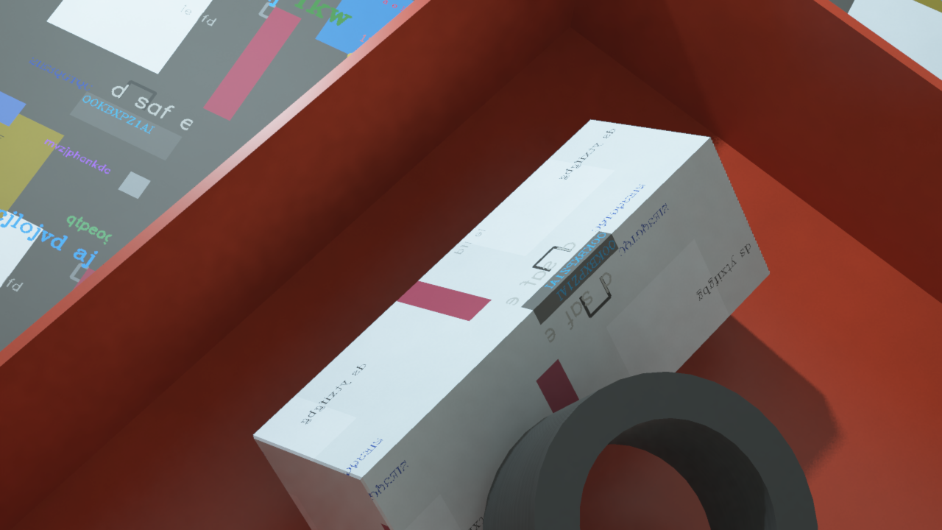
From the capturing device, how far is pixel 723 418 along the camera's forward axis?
73.5 centimetres

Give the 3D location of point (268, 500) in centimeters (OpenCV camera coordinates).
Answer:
(-7.9, 9.2, 81.0)

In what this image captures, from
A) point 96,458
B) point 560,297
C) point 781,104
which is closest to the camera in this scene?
point 560,297

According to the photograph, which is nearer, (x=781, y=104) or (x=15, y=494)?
(x=15, y=494)

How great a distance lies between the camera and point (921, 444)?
2.771 feet

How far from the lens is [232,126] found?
900mm

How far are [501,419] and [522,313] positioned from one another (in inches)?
1.55

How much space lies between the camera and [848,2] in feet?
3.153

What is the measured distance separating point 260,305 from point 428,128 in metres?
0.104

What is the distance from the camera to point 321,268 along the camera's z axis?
865 mm

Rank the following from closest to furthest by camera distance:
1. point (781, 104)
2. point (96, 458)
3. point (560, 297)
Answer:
1. point (560, 297)
2. point (96, 458)
3. point (781, 104)

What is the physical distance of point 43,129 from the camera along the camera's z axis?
89.2cm

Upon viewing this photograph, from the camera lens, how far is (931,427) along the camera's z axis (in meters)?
0.849

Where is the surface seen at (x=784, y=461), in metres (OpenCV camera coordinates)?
(0.112, 0.070, 0.740)

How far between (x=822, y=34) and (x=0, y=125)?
1.146 feet

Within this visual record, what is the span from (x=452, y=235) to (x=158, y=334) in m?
0.147

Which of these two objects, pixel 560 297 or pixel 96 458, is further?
pixel 96 458

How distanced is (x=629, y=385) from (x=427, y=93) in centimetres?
18.4

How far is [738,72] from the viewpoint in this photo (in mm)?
872

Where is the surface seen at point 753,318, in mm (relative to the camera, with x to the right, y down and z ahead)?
(118, 22, 868)

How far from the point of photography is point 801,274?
2.891ft

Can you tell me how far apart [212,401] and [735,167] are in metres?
0.251

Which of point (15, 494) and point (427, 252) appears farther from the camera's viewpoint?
point (427, 252)
